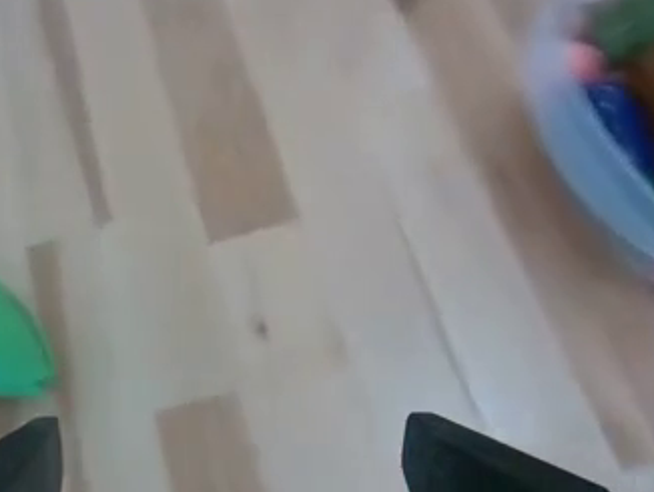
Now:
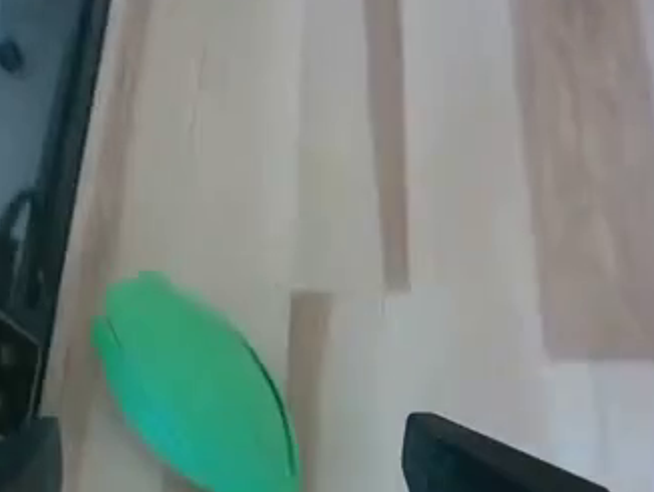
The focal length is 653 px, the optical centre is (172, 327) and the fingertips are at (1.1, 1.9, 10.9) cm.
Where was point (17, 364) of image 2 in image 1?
out of view
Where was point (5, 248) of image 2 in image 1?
out of view
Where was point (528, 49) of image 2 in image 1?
[163, 44]
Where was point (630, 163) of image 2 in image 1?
[237, 103]
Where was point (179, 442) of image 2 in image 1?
out of view
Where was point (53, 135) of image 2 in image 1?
out of view
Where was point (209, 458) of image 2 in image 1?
out of view
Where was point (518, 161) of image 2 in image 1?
[169, 118]
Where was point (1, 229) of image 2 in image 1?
out of view
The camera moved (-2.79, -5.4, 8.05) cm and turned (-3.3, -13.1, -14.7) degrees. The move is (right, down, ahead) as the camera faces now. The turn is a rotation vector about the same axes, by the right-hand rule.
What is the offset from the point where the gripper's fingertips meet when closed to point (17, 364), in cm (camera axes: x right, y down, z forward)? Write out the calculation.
Same point in image 1: out of view, so can't triangulate
Depth ≈ 23.9 cm
Right of the camera = (x - centre x) * depth / focal length = (17 - 172) * 23.9 / 653 = -5.7 cm
Down from the camera = (y - centre y) * depth / focal length = (364 - 327) * 23.9 / 653 = 1.4 cm
From the fingertips = (right, down, depth) - fingertips = (-5.7, 1.4, 23.9) - (1.1, 1.9, 10.9) = (-6.8, -0.5, 13.0) cm
Is that point where the fingertips would close? no
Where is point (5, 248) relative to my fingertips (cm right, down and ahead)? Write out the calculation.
Same point in image 1: out of view, so can't triangulate
Depth ≈ 25.8 cm
Right of the camera = (x - centre x) * depth / focal length = (5 - 172) * 25.8 / 653 = -6.6 cm
Down from the camera = (y - centre y) * depth / focal length = (248 - 327) * 25.8 / 653 = -3.1 cm
From the fingertips = (right, down, depth) - fingertips = (-6.6, -3.1, 25.8) - (1.1, 1.9, 10.9) = (-7.7, -5.0, 14.9) cm
Is that point where the fingertips would close? no
